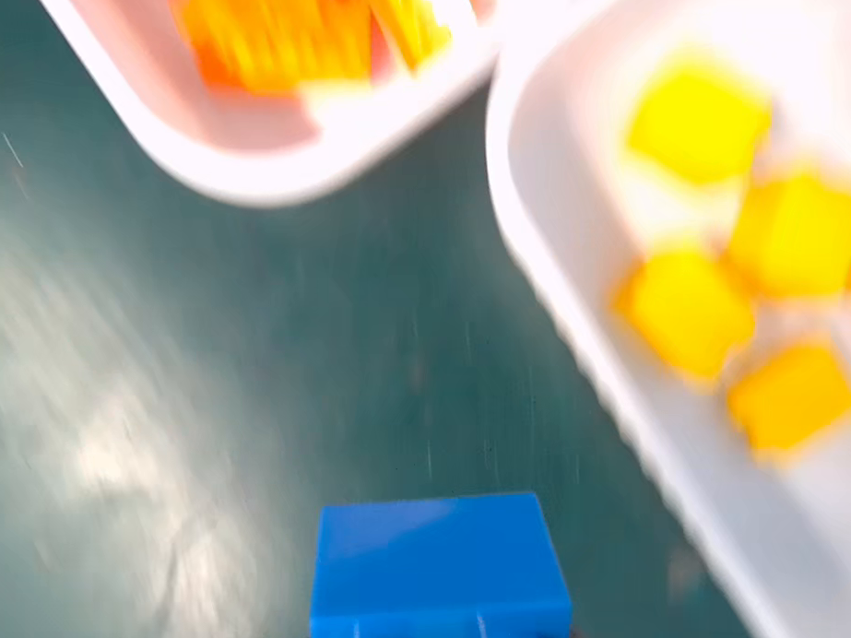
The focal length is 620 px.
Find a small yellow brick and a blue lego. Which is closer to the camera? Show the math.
Small yellow brick: at (685, 302), depth ≈ 22.4 cm
Blue lego: at (439, 621), depth ≈ 7.5 cm
Compare the depths: 7.5 < 22.4
Answer: blue lego
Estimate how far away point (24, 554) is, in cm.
24.7
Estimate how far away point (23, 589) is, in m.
0.25
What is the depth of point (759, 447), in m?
0.24
